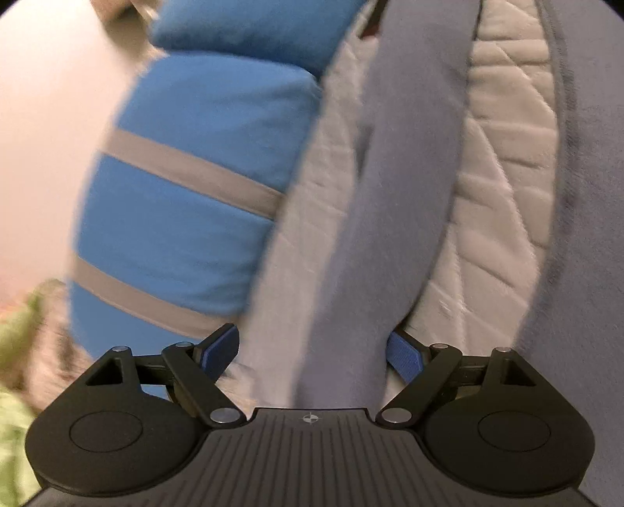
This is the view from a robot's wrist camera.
<question>In terms of distance from the camera, does the spot at (523, 194) exceed the spot at (337, 91)?</question>
<answer>no</answer>
<question>5.5 cm: is the spot at (516, 219) farther than that from the camera?</question>
<answer>yes</answer>
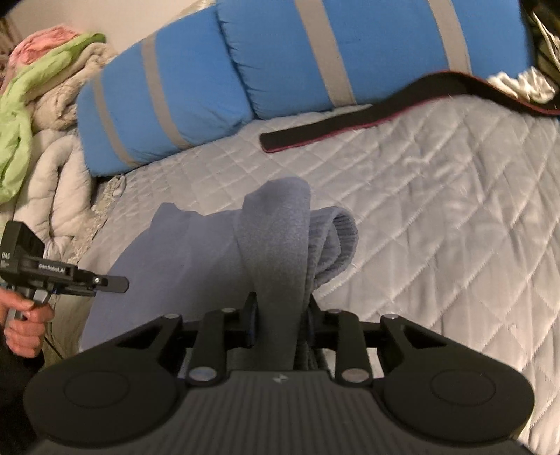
<question>In terms of distance from the camera, does the spot at (309, 250) exceed the spot at (260, 100)?</question>
<answer>no</answer>
<question>92 cm: is the spot at (279, 68) farther than that from the camera?</question>
<answer>no</answer>
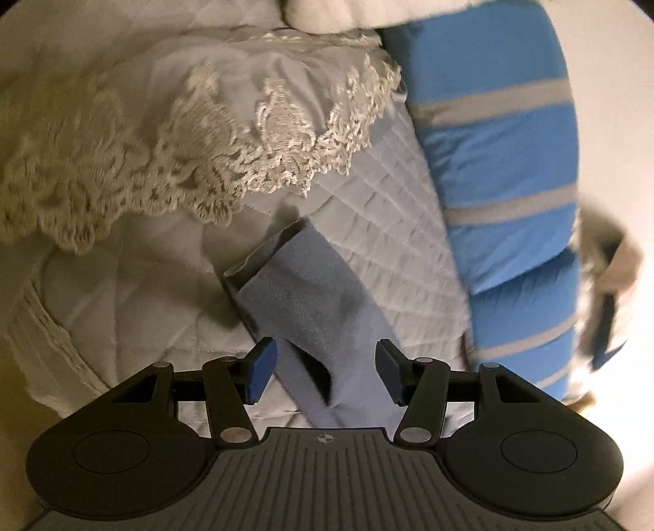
<question>In terms of distance from the camera, does the spot at (570, 389) exceed the spot at (128, 295)?</question>
<answer>yes</answer>
<question>40 cm: is the spot at (485, 277) farther than that from the camera?</question>
<answer>yes</answer>
